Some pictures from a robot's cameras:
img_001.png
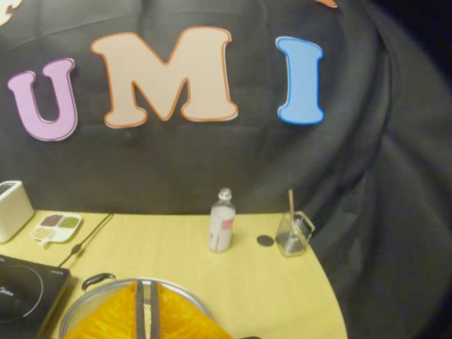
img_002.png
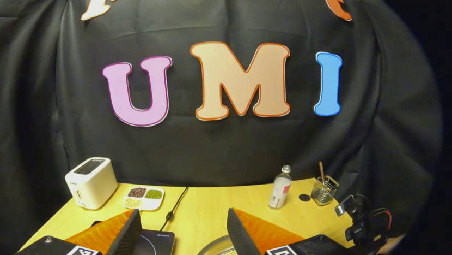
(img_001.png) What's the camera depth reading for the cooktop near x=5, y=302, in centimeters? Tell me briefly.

Its depth is about 17.7 cm.

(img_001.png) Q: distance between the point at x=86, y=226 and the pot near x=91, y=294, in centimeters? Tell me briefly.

Looks like 36.2 cm.

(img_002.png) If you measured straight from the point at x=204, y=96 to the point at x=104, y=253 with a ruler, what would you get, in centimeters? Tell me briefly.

Estimated: 56.3 cm.

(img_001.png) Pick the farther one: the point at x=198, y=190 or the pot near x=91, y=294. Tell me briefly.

The point at x=198, y=190, by depth.

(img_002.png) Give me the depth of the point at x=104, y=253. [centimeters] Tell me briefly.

About 5.4 cm.

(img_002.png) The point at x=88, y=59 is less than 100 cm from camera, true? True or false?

true

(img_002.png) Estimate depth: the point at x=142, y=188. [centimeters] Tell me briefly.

It's roughly 62.8 cm from the lens.

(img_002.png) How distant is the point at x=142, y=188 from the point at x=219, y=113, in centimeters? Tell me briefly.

Close to 47.4 cm.

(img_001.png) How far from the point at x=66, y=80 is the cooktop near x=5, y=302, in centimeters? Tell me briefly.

Just about 66.6 cm.

